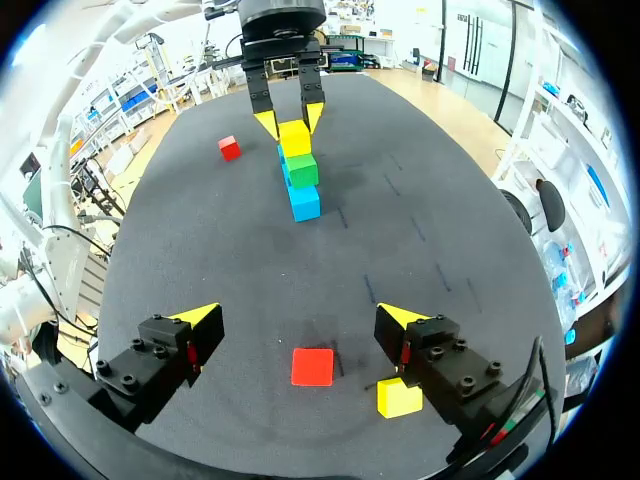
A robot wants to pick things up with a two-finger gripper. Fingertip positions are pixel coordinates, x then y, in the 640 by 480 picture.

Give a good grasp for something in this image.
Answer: [[284, 365], [344, 365]]

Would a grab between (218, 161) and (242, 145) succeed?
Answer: Yes

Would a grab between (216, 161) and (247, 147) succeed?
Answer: Yes

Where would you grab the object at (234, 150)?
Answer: [[217, 158], [243, 146]]

